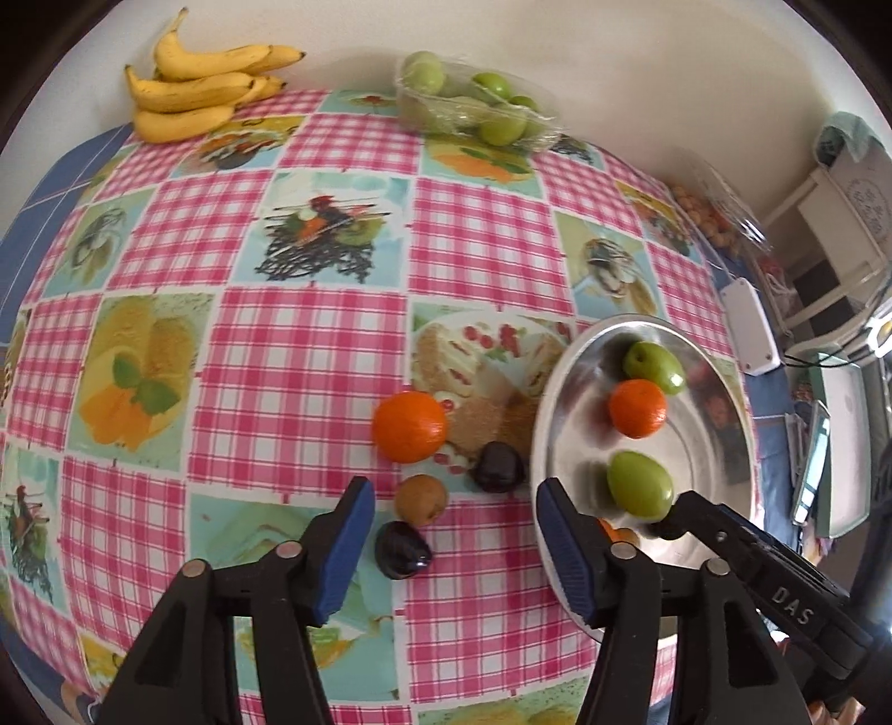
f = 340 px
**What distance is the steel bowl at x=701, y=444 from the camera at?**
The camera is 241 millimetres from the steel bowl at x=701, y=444.

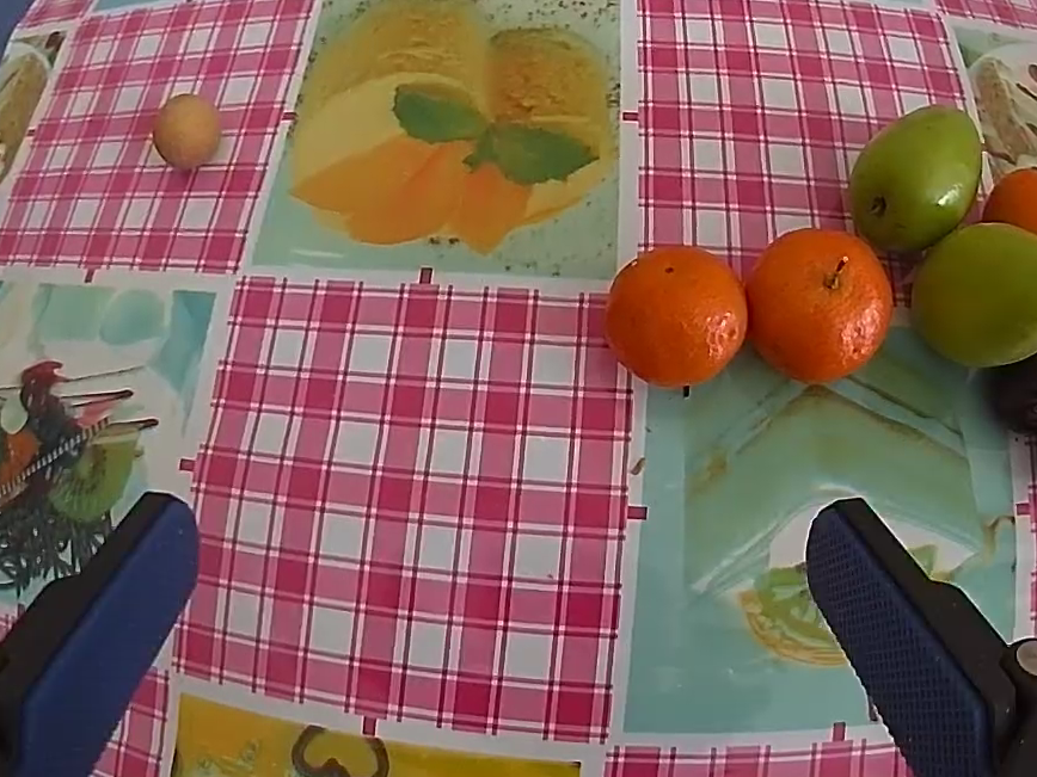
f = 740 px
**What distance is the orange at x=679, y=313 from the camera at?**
The camera is 175 millimetres from the orange at x=679, y=313.

